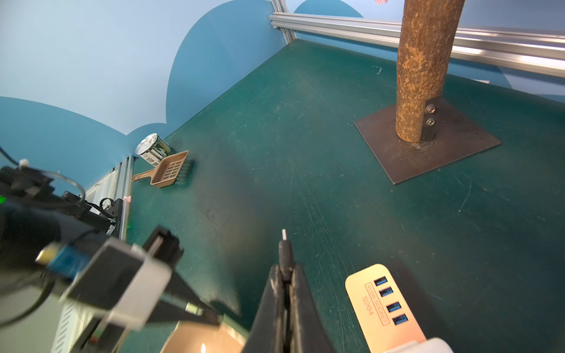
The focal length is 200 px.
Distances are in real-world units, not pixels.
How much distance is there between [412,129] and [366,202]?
0.120 m

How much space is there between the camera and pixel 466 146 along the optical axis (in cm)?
27.9

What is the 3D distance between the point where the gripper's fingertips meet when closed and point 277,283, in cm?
1.3

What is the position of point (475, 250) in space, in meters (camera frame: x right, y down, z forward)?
(0.210, 0.087, 0.215)

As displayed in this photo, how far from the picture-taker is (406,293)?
0.218 metres

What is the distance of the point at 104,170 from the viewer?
27.19 inches

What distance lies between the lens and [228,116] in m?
0.619

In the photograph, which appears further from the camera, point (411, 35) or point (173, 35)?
point (173, 35)

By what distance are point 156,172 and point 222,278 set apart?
0.364 m

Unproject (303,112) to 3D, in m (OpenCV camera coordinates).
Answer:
(0.051, -0.119, 0.479)

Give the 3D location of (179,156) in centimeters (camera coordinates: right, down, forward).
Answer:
(-28.8, -2.3, 55.5)

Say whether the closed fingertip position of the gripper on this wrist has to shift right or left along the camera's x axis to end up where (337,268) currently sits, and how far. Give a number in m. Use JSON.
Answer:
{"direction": "right", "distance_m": 0.066}

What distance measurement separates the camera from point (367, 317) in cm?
19.6

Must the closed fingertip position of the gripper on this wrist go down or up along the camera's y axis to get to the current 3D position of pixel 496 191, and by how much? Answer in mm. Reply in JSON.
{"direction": "up", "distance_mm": 21}

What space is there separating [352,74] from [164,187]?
0.555 metres

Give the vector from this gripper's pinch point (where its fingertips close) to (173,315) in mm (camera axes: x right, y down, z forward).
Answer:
(-109, 81, 93)

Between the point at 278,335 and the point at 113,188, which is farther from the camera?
the point at 113,188

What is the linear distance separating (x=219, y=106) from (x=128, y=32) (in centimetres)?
30.0

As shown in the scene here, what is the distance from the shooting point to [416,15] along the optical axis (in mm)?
197

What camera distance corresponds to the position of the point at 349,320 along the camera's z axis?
0.734ft

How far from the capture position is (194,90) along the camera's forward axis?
27.66 inches

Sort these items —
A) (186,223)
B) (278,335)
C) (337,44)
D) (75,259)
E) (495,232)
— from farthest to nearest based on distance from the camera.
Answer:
(337,44) → (186,223) → (495,232) → (75,259) → (278,335)

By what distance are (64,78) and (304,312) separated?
816 millimetres

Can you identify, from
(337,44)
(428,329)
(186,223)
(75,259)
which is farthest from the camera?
(337,44)

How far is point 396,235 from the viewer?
9.95 inches

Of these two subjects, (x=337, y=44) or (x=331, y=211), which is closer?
(x=331, y=211)

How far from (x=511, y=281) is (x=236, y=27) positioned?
2.696 feet
